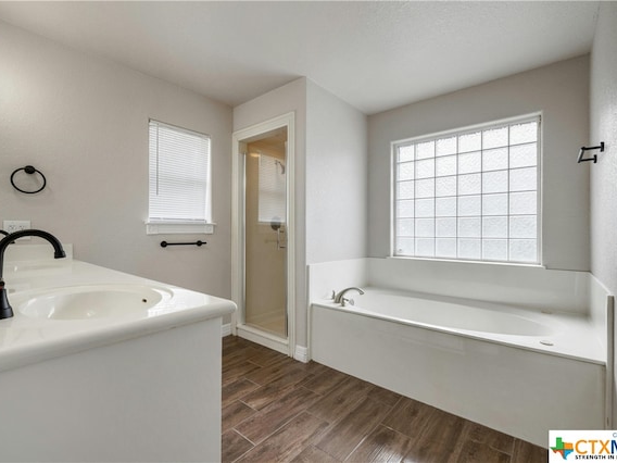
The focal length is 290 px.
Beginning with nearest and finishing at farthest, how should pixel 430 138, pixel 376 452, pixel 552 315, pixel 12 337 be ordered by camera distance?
pixel 12 337, pixel 376 452, pixel 552 315, pixel 430 138

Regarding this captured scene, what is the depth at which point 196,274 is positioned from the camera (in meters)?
2.70

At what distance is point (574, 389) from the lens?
1481 millimetres

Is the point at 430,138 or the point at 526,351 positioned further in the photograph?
the point at 430,138

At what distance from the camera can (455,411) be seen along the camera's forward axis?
1.77m

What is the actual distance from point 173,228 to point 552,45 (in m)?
3.20

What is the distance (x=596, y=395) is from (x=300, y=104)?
2.59 m

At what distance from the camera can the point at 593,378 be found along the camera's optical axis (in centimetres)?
144

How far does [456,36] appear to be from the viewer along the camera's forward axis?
1980mm

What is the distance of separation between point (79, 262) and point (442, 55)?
2.91m

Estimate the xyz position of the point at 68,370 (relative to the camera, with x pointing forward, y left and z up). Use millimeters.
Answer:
(566, 484, -279)

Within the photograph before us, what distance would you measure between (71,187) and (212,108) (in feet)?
4.78

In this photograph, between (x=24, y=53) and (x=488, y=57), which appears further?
(x=488, y=57)

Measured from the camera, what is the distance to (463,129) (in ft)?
9.12

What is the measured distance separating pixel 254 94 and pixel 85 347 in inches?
106

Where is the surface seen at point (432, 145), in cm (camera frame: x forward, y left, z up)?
(303, -127, 88)

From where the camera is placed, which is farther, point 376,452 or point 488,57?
point 488,57

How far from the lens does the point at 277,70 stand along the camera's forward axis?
2367 mm

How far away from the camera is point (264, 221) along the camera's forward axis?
3.09 meters

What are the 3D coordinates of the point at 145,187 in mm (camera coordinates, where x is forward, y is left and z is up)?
(2363, 1366, 366)

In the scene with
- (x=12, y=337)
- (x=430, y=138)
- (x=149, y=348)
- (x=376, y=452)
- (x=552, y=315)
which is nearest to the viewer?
(x=12, y=337)

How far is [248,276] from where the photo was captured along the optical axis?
121 inches

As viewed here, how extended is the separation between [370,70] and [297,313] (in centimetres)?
212
